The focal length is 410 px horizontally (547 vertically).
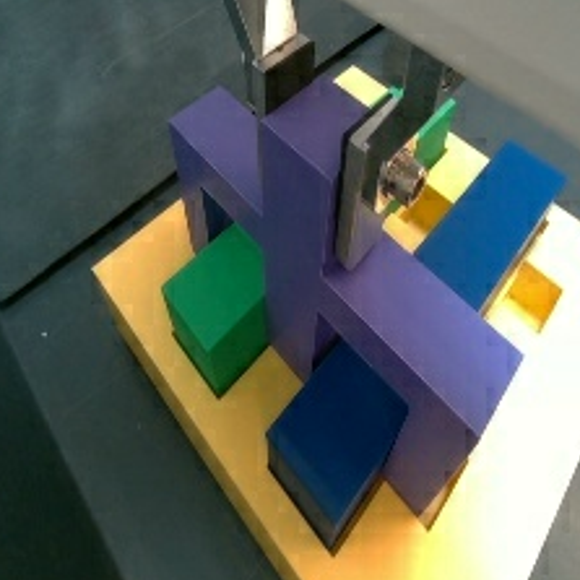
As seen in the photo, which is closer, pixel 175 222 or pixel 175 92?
pixel 175 222

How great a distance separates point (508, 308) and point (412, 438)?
138 millimetres

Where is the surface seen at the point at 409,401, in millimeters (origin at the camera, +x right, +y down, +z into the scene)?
(41, 29, 140)

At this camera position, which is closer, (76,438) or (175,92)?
(76,438)

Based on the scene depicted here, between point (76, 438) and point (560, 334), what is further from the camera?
point (76, 438)

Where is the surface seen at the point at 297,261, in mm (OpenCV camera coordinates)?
(3, -8, 152)

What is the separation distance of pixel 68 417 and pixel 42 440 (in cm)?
1.9

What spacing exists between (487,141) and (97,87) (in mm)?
334

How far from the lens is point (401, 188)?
0.115 meters

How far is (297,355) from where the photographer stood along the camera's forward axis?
189 millimetres

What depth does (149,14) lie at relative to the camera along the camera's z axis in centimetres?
32.2

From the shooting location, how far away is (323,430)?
15.7cm

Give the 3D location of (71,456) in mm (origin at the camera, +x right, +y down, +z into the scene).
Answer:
(-126, 72, 235)

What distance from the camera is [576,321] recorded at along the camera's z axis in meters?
0.215

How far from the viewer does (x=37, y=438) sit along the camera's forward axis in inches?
8.86

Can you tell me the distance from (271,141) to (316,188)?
0.78 inches

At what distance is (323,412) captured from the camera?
16.1 centimetres

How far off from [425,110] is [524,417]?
0.140m

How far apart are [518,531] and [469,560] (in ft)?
0.078

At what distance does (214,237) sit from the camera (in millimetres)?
221

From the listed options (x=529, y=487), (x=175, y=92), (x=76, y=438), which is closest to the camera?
(x=529, y=487)

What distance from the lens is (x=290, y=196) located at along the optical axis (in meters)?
0.137

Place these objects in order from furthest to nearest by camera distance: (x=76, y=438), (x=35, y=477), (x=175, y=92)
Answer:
1. (x=175, y=92)
2. (x=76, y=438)
3. (x=35, y=477)
